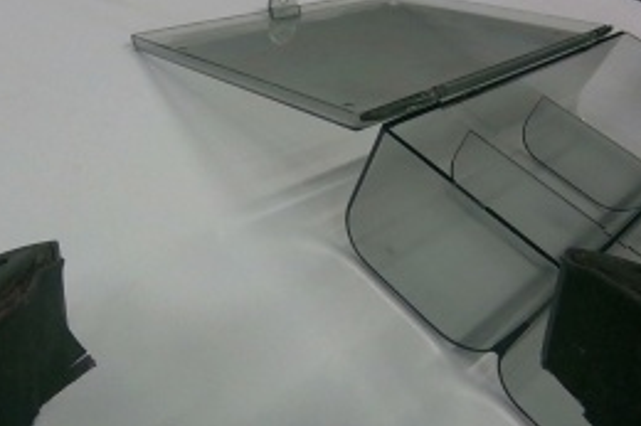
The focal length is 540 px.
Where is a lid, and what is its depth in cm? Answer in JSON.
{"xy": [319, 40], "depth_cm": 26.6}
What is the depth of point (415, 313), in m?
0.163
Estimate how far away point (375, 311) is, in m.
0.161
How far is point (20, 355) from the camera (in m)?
0.076
